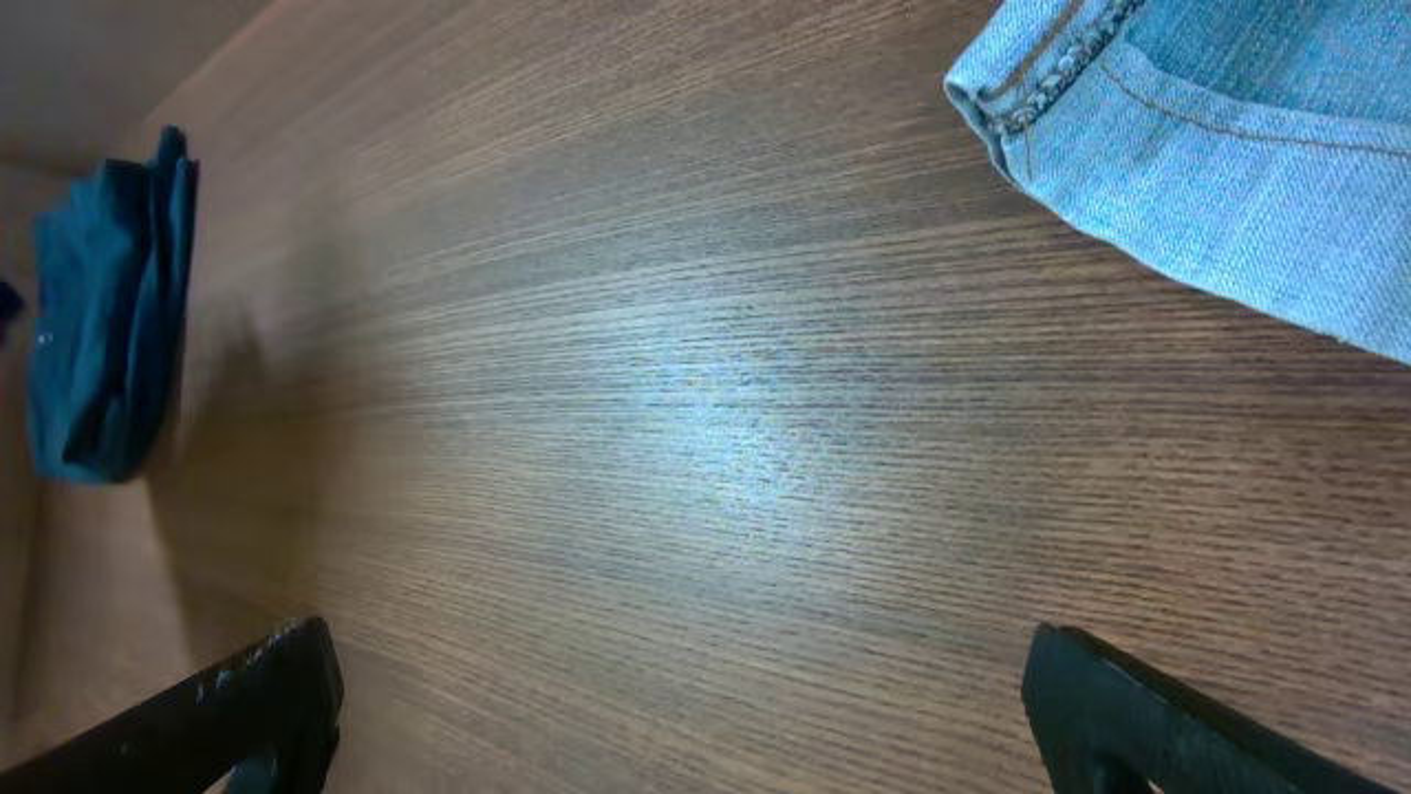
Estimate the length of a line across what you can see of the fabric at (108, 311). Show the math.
Actual size ≈ 23.6 cm
Opposite edges: (96, 482), (119, 161)
Size in the image = √((119 − 96)² + (482 − 161)²) = 322 px
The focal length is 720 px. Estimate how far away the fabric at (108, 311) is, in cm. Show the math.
Depth = focal length × actual size ÷ size in the image = 720 × 23.6 ÷ 322 = 52.8 cm
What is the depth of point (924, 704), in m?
0.16
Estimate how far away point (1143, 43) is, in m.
0.14
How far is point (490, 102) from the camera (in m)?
0.30
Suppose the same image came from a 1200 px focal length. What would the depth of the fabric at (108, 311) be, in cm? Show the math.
Depth = focal length × actual size ÷ size in the image = 1200 × 23.6 ÷ 322 = 88.0 cm
